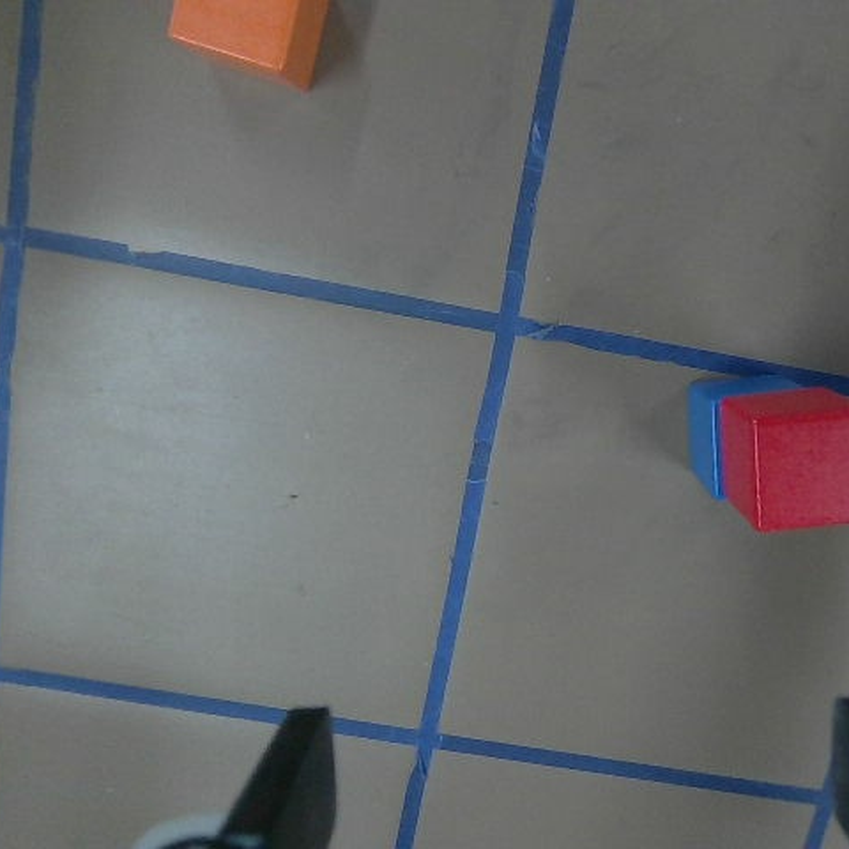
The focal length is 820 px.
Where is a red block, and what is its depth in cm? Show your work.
Pixel: (798, 443)
Edges: (792, 391), (804, 525)
Size in the image = sqrt((804 - 792)^2 + (525 - 391)^2) = 135 px
Actual size ≈ 6.1 cm
Distance = focal length * actual size / size in the image = 820 * 6.1 / 135 = 37.1 cm
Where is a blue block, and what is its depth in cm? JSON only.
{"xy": [708, 393], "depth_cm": 40.2}
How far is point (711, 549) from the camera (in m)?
0.449
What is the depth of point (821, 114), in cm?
40.2
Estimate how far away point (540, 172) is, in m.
0.404
